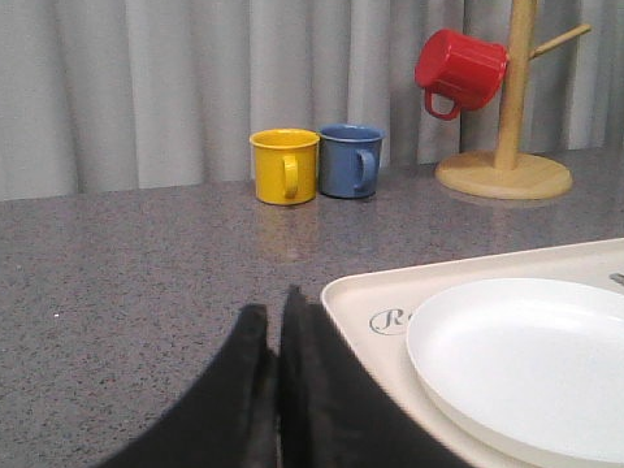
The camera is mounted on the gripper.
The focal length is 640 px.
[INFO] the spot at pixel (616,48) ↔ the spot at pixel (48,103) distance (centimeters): 72
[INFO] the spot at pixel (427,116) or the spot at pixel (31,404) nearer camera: spot at pixel (31,404)
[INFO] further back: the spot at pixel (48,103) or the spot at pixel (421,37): spot at pixel (421,37)
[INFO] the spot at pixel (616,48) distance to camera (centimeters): 86
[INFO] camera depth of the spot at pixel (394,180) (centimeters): 78
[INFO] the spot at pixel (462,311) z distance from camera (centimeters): 46
